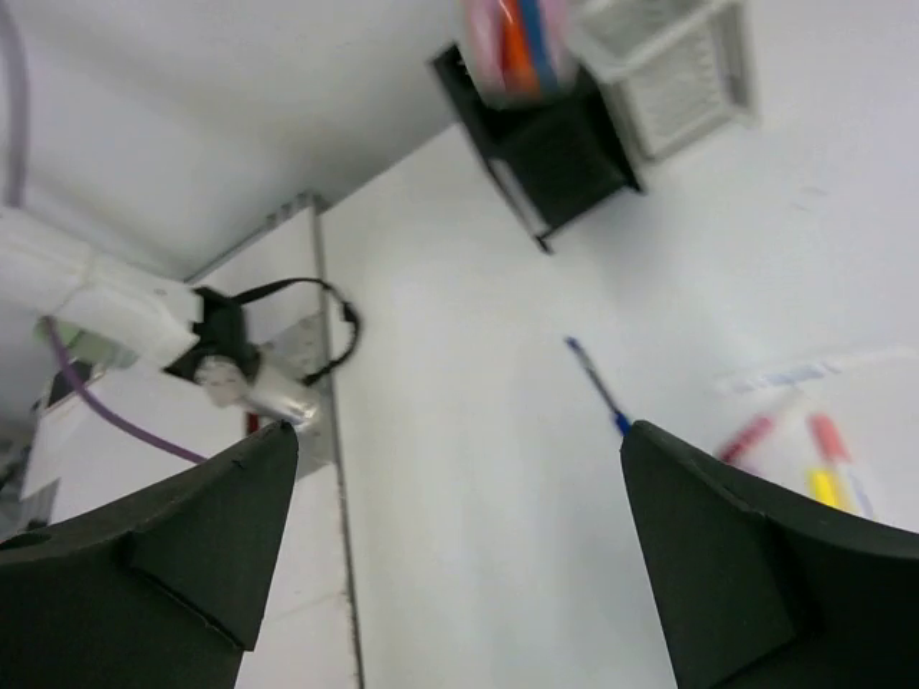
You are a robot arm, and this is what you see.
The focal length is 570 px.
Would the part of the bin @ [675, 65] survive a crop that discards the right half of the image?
No

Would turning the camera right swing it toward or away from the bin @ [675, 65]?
Toward

